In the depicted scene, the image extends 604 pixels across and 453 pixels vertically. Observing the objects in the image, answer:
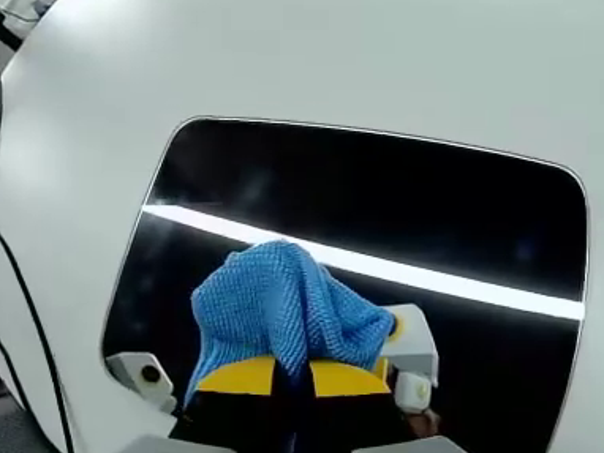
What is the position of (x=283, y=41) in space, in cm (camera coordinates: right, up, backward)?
(-1.0, 12.2, -19.5)

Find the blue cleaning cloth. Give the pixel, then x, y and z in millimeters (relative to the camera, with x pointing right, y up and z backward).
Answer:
[285, 313], at (-5, -29, -109)

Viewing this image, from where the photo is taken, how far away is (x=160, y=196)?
0.571 feet

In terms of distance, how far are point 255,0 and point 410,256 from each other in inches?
8.98

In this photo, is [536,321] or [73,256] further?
[73,256]

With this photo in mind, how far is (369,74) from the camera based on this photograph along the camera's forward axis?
0.17 meters

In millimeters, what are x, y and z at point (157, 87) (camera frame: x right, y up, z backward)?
(-105, 102, -212)

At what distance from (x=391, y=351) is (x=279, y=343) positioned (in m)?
0.04

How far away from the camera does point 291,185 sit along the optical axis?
0.16 m

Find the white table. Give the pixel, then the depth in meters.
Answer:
(383, 0), 0.189 meters

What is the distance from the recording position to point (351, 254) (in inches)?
5.49

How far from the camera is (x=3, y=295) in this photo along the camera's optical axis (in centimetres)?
19.4

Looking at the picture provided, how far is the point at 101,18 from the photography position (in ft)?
0.98

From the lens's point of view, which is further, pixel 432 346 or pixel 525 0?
pixel 525 0

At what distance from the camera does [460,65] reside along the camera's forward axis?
0.523ft

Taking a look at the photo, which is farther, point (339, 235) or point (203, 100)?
point (203, 100)

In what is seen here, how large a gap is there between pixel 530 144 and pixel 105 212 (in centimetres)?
25.1

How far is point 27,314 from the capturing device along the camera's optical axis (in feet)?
0.59
